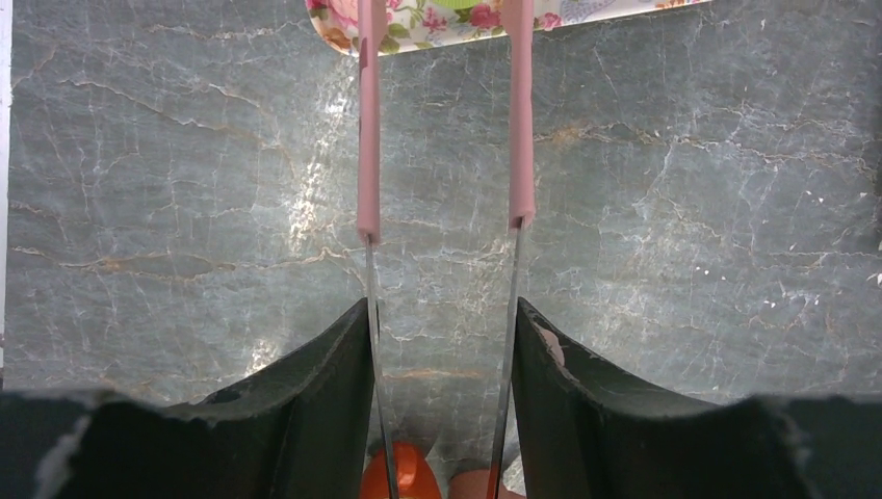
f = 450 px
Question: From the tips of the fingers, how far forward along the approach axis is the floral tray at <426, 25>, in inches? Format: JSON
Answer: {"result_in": 5.4}

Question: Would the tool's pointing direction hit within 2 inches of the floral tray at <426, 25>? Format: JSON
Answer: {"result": true}

